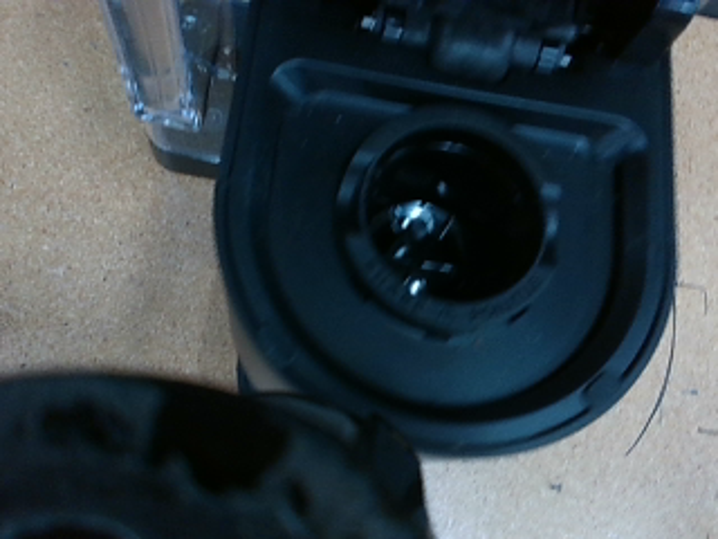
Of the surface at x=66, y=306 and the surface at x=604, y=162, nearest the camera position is the surface at x=604, y=162.
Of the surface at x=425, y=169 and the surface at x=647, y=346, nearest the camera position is the surface at x=647, y=346.
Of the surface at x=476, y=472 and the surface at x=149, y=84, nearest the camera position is the surface at x=149, y=84.
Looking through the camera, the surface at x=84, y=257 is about 42.3 cm away.
